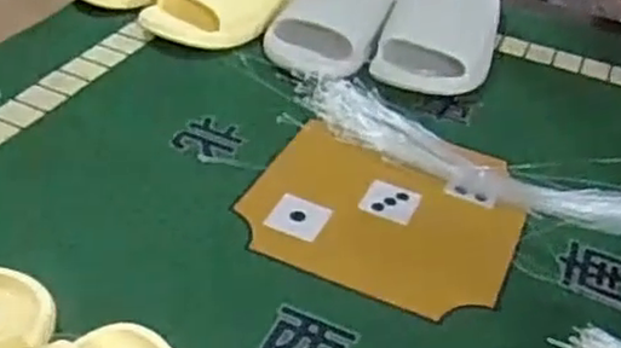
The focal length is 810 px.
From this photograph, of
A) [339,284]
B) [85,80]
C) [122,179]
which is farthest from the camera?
[85,80]

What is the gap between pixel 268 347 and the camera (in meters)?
0.546

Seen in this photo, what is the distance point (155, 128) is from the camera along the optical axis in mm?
726

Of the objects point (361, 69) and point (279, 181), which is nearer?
point (279, 181)

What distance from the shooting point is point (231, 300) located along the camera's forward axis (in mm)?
582

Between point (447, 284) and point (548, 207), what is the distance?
0.474 ft

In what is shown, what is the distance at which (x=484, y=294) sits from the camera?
59.6cm

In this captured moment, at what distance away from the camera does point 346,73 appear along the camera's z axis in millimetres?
810

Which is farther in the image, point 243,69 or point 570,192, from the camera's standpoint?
point 243,69

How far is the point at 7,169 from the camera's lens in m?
0.664

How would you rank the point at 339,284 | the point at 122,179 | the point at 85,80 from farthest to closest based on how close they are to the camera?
the point at 85,80 > the point at 122,179 > the point at 339,284

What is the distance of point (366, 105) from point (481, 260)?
0.676 ft

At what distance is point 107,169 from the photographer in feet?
2.219

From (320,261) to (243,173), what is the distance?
11.7 centimetres

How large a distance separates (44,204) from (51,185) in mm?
21

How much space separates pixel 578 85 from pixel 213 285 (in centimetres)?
48.8

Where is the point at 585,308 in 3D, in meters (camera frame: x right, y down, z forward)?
(0.194, 0.095, 0.574)

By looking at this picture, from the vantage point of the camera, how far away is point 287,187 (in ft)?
2.219

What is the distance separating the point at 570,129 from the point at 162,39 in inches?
16.98

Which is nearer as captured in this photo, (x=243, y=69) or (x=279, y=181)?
(x=279, y=181)

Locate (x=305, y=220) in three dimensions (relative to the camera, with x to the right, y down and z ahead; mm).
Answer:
(-4, 36, 648)

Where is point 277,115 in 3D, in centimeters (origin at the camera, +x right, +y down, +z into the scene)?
(-3.0, -5.4, 74.8)

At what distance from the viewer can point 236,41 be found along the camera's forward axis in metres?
0.845
